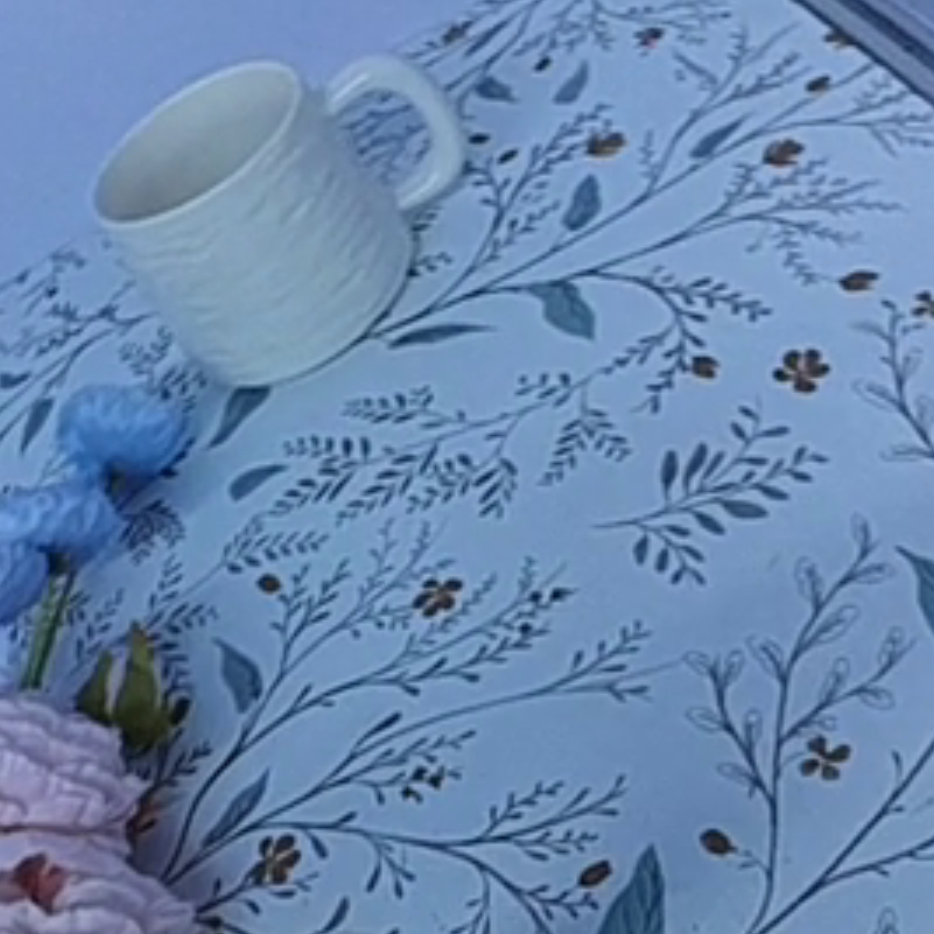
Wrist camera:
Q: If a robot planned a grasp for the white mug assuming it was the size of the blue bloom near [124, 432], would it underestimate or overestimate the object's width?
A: underestimate
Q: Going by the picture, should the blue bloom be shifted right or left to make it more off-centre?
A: left
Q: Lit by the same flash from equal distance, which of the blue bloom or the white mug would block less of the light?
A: the blue bloom
